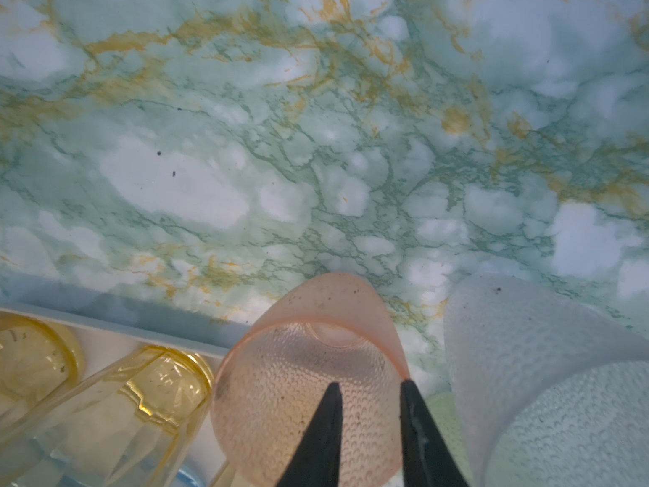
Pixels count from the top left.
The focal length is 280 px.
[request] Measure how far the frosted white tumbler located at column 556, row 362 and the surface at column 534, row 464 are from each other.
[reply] 1.1 in
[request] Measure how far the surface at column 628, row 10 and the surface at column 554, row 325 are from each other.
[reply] 6.3 in
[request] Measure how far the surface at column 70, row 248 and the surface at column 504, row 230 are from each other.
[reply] 10.3 in
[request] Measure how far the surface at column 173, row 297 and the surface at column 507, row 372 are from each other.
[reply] 7.4 in
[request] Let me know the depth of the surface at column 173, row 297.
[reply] 7.7 in
